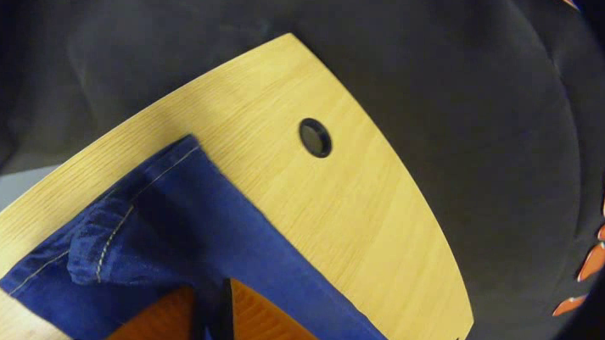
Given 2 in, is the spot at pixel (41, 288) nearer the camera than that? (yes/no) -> no
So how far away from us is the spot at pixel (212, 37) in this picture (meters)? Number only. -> 0.447
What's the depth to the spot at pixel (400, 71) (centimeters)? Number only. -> 37.6
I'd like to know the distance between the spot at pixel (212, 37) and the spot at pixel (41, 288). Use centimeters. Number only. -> 52.4
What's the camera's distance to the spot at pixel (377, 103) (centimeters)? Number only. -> 45.2
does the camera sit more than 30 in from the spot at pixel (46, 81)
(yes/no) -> no
